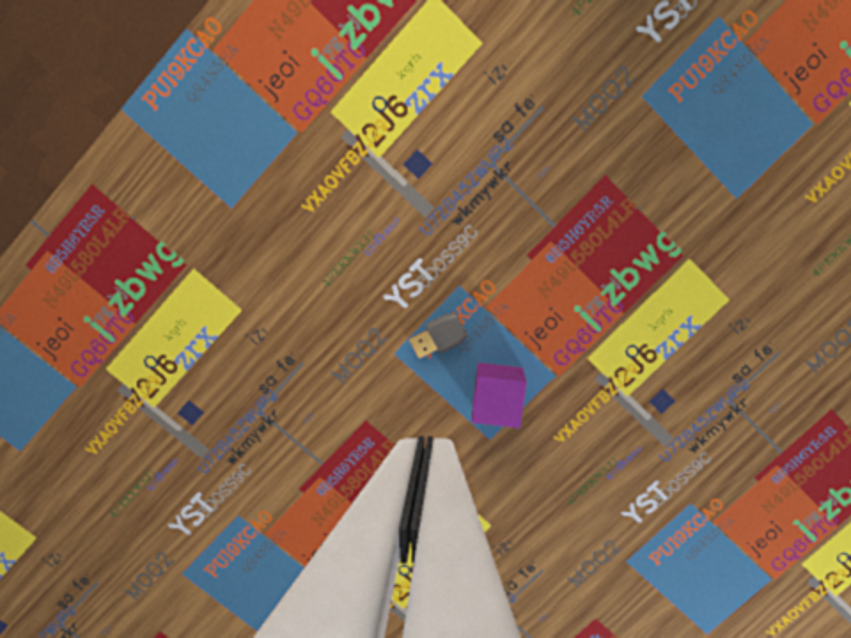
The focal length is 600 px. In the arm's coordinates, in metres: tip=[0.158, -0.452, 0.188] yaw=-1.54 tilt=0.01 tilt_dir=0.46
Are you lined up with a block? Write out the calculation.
Block: pixel (499, 396)
Going straight down, the gripper lands at: (457, 290)
Error right in the picture ≈ 0.023 m
Error up in the picture ≈ -0.053 m
Picture right, in the arm's axes = (cos(yaw), sin(yaw)) = (cos(-1.54), sin(-1.54)) = (0.031, -1.000)
Picture up, in the arm's axes = (-sin(yaw), cos(yaw)) = (1.000, 0.031)
Move = error right × picture right + error up × picture up = 0.023 × (0.031, -1.000) + (-0.053) × (1.000, 0.031) = (-0.052, -0.025) m
Target = tip + move = (0.158, -0.452) + (-0.052, -0.025) = (0.106, -0.477) m
Distance to move = √((-0.052)² + (-0.025)²) = 0.058 m
Lined up (within 0.02 m)? 0.058 ≥ 0.02, so no
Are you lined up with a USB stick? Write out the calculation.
USB stick: pixel (440, 335)
Going straight down, the gripper lands at: (457, 290)
Error right in the picture ≈ -0.009 m
Error up in the picture ≈ -0.024 m
Picture right, in the arm's axes = (cos(yaw), sin(yaw)) = (cos(-1.54), sin(-1.54)) = (0.031, -1.000)
Picture up, in the arm's axes = (-sin(yaw), cos(yaw)) = (1.000, 0.031)
Move = error right × picture right + error up × picture up = -0.009 × (0.031, -1.000) + (-0.024) × (1.000, 0.031) = (-0.024, 0.008) m
Target = tip + move = (0.158, -0.452) + (-0.024, 0.008) = (0.134, -0.444) m
Distance to move = √((-0.024)² + 0.008²) = 0.025 m
Lined up (within 0.02 m)? 0.025 ≥ 0.02, so no
